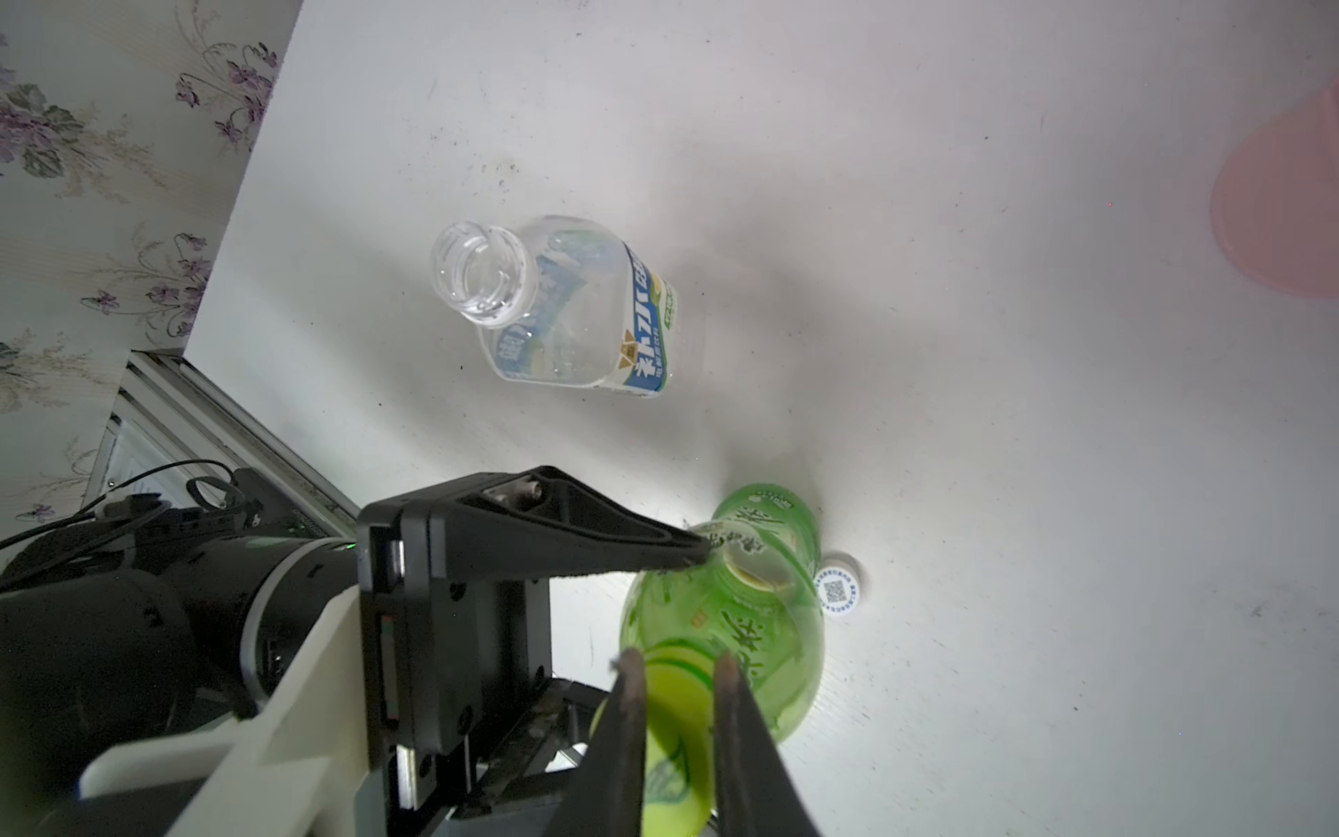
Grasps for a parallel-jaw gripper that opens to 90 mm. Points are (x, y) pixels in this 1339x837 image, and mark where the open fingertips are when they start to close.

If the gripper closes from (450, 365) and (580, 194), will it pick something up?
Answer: Yes

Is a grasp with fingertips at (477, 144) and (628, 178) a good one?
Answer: No

